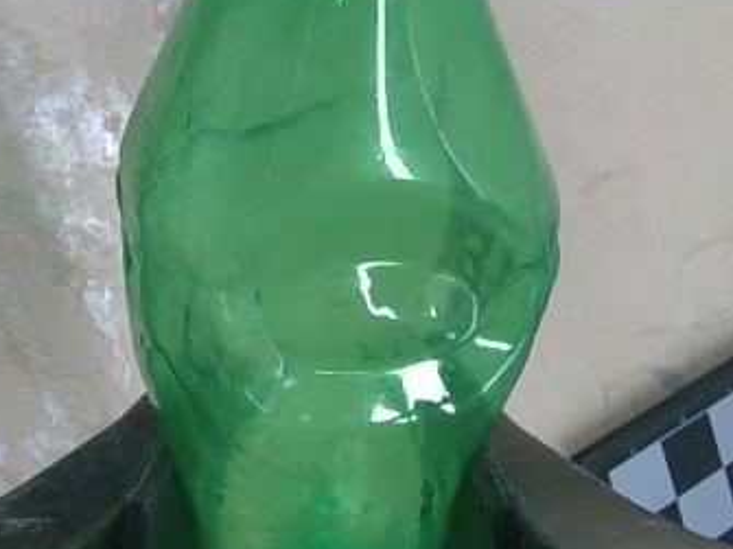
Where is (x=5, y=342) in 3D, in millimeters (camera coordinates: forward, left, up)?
(331, 141, -27)

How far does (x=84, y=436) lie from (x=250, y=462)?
0.281m

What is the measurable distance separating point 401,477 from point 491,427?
0.054 ft

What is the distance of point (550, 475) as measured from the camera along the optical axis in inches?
3.71

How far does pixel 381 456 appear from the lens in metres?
0.092

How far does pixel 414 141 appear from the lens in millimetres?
83

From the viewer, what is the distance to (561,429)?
1.482 feet

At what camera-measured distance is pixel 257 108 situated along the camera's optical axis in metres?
0.081

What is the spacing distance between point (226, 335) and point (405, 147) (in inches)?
1.01

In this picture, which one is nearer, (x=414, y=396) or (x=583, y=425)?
(x=414, y=396)

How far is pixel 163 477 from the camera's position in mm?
91

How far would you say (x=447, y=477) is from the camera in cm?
9.9

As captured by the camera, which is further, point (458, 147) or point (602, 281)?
point (602, 281)

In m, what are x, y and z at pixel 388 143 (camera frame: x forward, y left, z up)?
(0.082, -0.002, 0.013)

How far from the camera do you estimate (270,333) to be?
0.085m

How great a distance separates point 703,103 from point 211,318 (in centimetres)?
44.9

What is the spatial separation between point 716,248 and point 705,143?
2.33 inches

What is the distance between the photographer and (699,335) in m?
0.488

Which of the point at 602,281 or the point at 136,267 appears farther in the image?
the point at 602,281

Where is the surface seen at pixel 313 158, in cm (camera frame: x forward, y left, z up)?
(8.2, 0.5, 1.1)
